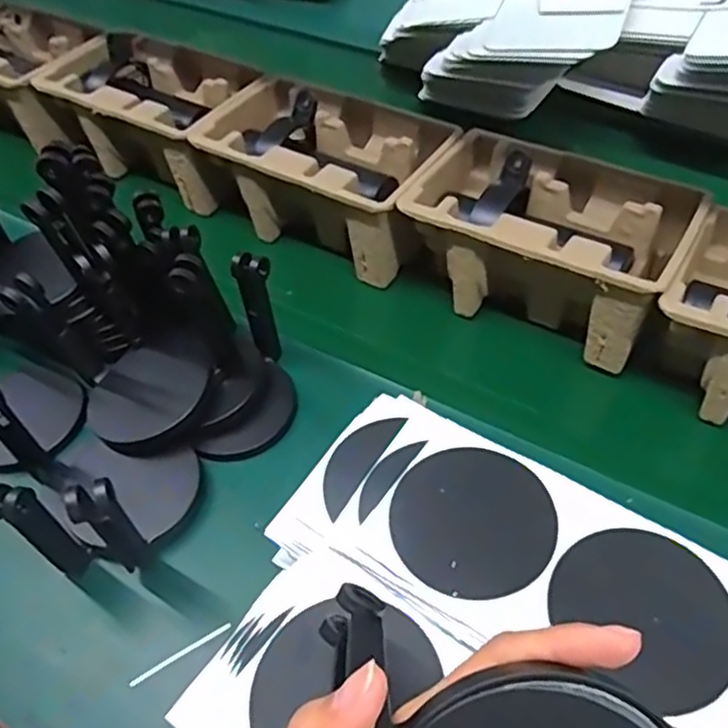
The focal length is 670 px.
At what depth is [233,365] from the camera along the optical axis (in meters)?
0.56

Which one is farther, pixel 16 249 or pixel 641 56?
pixel 641 56

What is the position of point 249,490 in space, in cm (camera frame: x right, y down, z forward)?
(-8.7, 9.7, 51.5)

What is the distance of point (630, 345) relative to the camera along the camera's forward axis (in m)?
0.54

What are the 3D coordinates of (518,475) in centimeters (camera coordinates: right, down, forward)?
(9.4, 6.8, 40.4)

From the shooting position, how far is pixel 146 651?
1.464 feet

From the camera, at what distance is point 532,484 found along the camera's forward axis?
0.40 meters

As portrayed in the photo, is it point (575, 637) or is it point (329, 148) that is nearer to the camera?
point (575, 637)

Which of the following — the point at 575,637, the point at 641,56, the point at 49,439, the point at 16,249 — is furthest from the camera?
the point at 641,56

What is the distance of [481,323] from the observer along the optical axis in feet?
2.08

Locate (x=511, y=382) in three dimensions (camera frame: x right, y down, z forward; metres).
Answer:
(0.136, 0.017, 0.613)

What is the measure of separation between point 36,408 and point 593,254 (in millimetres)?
463

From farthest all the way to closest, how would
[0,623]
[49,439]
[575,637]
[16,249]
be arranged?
[16,249], [49,439], [0,623], [575,637]

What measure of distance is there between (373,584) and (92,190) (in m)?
0.36

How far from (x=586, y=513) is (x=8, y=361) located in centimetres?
49.9

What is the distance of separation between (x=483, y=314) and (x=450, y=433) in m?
0.23

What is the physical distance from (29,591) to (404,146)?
1.582ft

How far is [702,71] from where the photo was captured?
2.387 feet

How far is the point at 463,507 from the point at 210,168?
18.42 inches

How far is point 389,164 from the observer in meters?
0.65

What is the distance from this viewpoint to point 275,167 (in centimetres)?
61.7

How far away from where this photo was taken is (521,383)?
608mm

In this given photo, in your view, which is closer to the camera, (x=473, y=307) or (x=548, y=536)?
(x=548, y=536)
